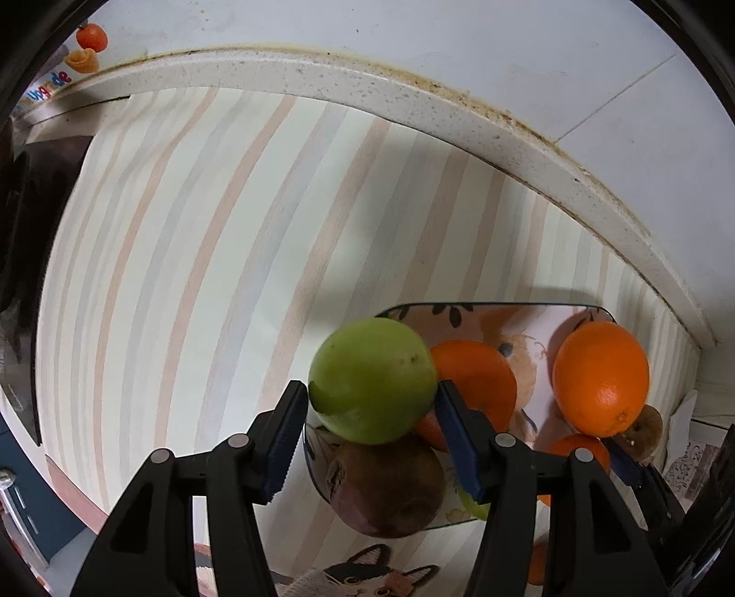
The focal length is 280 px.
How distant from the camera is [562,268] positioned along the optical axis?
193mm

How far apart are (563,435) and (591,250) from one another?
0.168 metres

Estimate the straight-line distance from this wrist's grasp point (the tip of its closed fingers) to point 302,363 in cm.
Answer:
5.9

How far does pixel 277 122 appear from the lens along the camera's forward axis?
172 millimetres

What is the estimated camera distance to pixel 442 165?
0.184 meters

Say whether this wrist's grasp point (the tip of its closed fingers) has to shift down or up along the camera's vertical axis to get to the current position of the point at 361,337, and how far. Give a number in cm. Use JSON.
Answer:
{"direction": "up", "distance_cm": 2.6}

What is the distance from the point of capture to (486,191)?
187mm

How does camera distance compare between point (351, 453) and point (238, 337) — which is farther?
point (238, 337)

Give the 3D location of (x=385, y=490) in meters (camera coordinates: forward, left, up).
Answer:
(0.112, -0.007, -0.083)

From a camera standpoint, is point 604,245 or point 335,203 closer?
point 335,203

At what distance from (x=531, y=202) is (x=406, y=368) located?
19.0 cm

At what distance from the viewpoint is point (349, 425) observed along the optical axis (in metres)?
0.095

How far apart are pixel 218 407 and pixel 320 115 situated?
22.6 cm

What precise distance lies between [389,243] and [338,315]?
0.057 metres

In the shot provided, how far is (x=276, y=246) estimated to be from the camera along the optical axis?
0.565 feet

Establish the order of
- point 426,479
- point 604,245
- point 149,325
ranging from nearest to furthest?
1. point 426,479
2. point 149,325
3. point 604,245

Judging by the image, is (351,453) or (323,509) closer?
(351,453)

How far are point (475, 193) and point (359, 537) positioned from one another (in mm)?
284

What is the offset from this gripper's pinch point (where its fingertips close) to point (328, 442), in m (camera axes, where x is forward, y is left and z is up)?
(0.018, 0.023, -0.040)

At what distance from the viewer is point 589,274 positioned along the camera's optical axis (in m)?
0.197

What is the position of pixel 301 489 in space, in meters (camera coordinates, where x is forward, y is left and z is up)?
(0.170, 0.049, -0.129)

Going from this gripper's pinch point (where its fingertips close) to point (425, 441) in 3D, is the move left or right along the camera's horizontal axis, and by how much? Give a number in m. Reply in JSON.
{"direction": "right", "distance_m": 0.029}

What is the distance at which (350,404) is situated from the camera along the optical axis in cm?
9.1

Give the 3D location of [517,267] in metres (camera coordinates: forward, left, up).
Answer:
(0.189, -0.110, 0.033)

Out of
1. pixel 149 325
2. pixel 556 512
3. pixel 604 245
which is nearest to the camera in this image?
pixel 556 512

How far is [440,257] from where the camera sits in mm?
183

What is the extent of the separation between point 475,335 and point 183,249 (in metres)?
0.207
